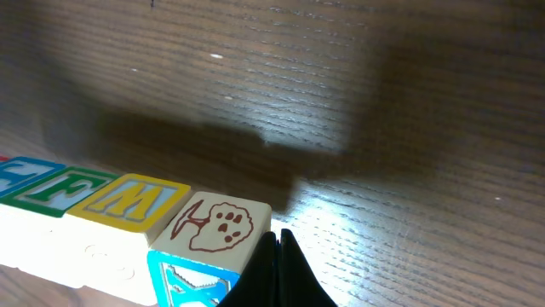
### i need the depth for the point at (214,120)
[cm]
12.2 cm

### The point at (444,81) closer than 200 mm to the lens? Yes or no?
Yes

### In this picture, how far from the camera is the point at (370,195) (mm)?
108 mm

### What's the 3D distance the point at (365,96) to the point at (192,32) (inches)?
2.9 in

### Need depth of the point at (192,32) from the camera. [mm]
114 mm

